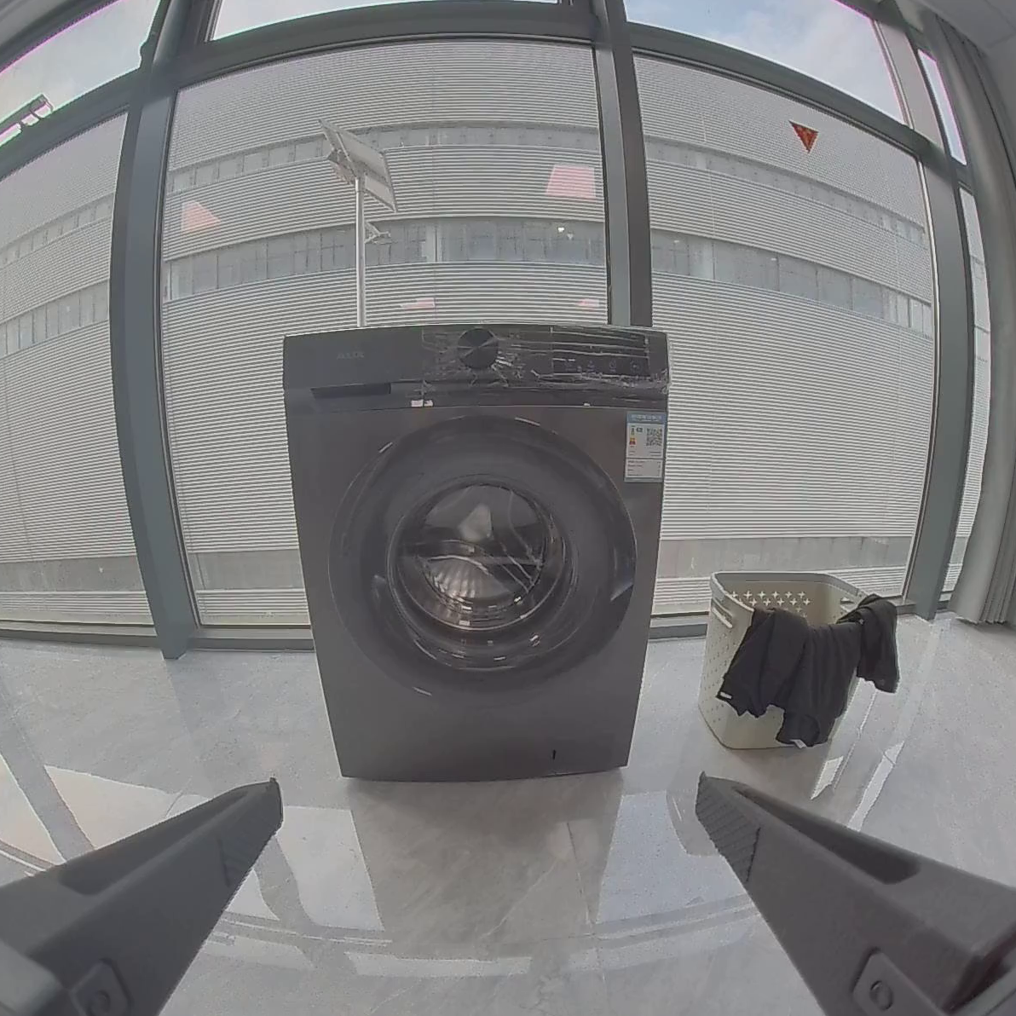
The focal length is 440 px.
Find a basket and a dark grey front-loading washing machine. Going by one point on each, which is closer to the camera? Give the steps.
Basket: pixel (817, 598), depth ≈ 96.1 cm
Dark grey front-loading washing machine: pixel (476, 470), depth ≈ 64.9 cm
Compare the depths: 64.9 < 96.1
Closer to the camera: dark grey front-loading washing machine
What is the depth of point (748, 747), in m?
0.859
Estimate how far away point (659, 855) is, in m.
0.644
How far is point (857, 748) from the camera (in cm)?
80.0
